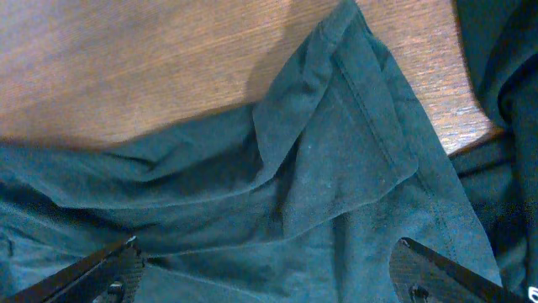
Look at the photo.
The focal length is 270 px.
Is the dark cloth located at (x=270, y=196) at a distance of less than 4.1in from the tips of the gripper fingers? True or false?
false
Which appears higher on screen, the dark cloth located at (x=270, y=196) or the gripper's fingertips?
the dark cloth located at (x=270, y=196)
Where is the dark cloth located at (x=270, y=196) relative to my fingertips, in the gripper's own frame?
right by 0.1in, down by 2.4in and forward by 4.9in
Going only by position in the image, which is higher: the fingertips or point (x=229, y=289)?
the fingertips
